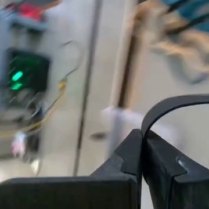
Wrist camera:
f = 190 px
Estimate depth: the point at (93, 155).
1.89 metres.
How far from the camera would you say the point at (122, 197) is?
0.04 metres.
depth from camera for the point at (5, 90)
2.65 metres.
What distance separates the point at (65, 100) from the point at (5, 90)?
0.92 metres.
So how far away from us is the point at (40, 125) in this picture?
2.81 metres.
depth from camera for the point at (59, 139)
2.40 metres.
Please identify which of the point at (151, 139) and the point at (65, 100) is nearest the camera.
The point at (151, 139).
